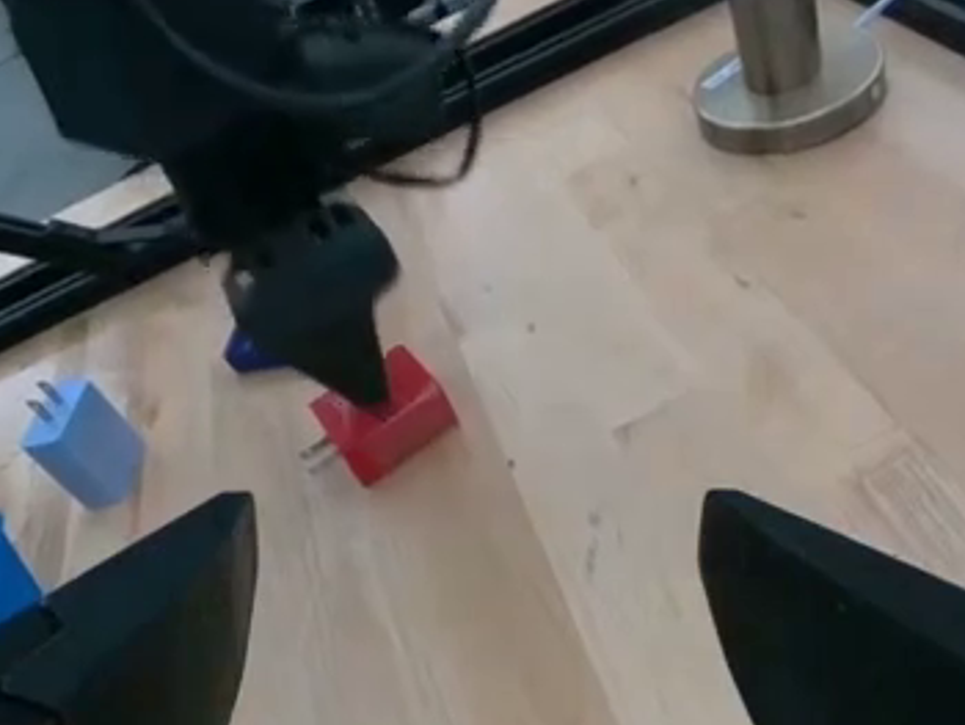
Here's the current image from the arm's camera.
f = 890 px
### When shrinking the frame from the left edge only, which survives the crop longest, the small blue block at pixel (84,439) or the red block at pixel (376,436)?
the red block

### If the red block at pixel (376,436) and the small blue block at pixel (84,439) were accidentally swapped, on which side of the small blue block at pixel (84,439) would the red block at pixel (376,436) then be, left or right?
left

